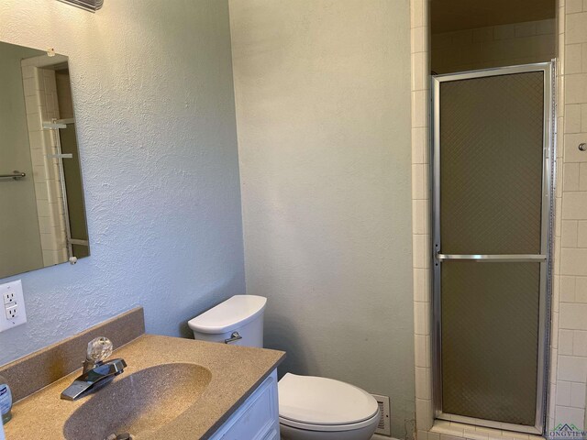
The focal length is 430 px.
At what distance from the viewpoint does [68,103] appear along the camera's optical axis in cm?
134

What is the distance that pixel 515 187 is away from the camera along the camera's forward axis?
1997mm

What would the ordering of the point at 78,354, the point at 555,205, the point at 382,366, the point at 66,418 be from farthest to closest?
the point at 382,366 > the point at 555,205 > the point at 78,354 > the point at 66,418

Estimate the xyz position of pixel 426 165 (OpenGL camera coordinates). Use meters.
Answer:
(0.60, 0.25, -1.96)

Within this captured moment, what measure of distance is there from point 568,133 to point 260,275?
1.58 meters

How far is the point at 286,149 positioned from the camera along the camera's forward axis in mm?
2221

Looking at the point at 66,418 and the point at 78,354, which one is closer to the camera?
the point at 66,418

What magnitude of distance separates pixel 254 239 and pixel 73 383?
127 centimetres

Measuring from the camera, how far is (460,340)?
2186 millimetres

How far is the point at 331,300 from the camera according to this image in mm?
2230

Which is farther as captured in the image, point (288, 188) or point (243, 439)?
point (288, 188)

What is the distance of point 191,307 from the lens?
1911mm

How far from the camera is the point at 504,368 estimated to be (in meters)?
2.14

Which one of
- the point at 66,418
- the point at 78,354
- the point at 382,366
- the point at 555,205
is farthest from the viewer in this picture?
the point at 382,366

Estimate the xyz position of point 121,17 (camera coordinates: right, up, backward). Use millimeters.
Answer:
(-617, 725, -1543)

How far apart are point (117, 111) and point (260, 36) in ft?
3.22

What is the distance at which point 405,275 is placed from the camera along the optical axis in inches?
81.4

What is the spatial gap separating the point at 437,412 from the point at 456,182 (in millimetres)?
1191

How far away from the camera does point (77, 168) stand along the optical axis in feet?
4.50

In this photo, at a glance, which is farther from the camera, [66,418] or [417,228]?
[417,228]

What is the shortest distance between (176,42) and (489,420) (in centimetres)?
234

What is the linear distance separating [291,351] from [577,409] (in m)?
1.35

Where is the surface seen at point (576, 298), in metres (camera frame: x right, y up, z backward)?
(1.20, -0.33, -1.82)
